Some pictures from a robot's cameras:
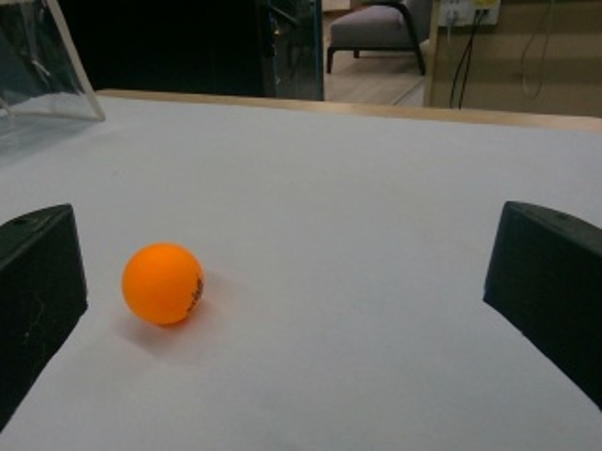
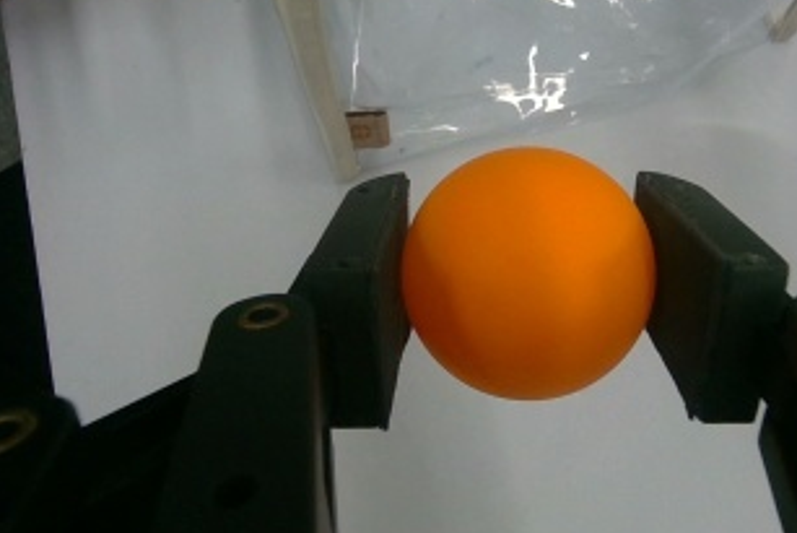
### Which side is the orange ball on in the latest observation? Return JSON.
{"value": "right"}

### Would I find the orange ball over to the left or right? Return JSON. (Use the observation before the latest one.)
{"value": "left"}

